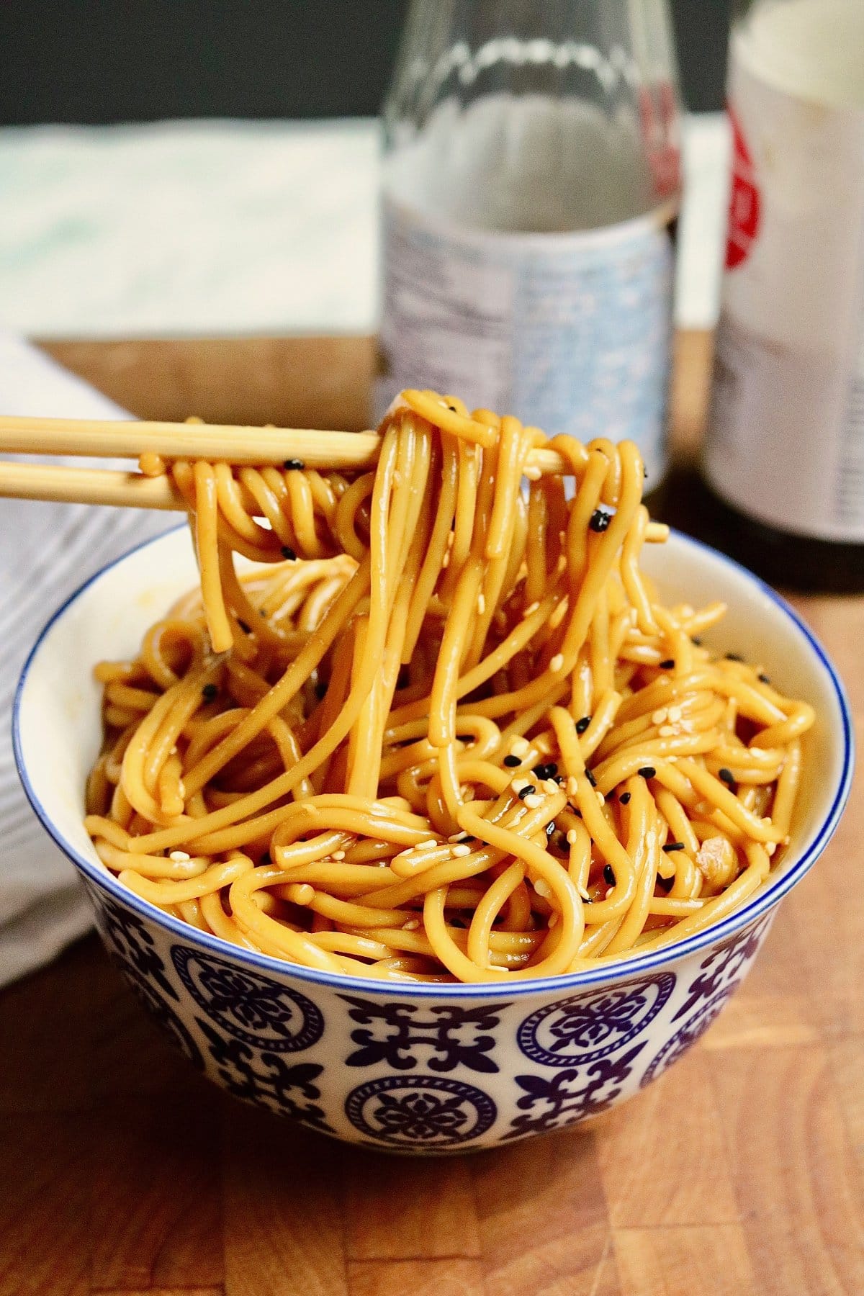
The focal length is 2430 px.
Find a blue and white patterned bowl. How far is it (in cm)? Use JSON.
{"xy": [416, 1028], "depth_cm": 40.6}
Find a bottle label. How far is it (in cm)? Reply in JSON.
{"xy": [535, 323], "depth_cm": 60.3}
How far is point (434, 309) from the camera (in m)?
0.611
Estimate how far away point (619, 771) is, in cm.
44.9
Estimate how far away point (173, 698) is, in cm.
47.1
